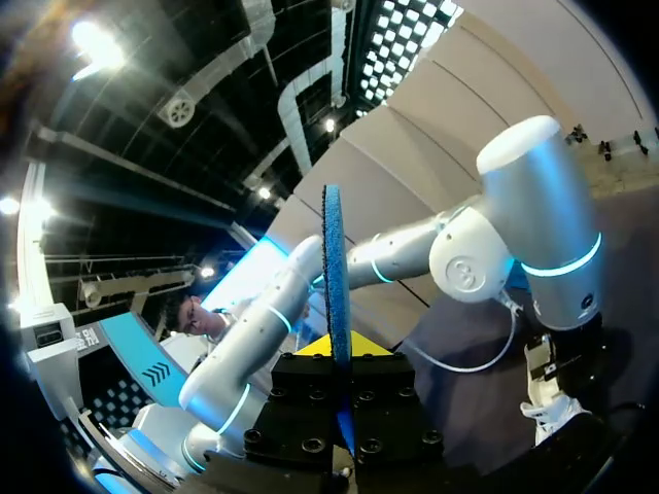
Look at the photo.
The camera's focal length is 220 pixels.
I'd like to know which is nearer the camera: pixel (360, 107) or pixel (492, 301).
pixel (492, 301)
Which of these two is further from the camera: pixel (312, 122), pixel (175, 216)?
pixel (312, 122)
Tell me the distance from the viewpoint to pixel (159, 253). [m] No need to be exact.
roughly 4.2m
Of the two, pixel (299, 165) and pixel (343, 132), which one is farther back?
pixel (299, 165)
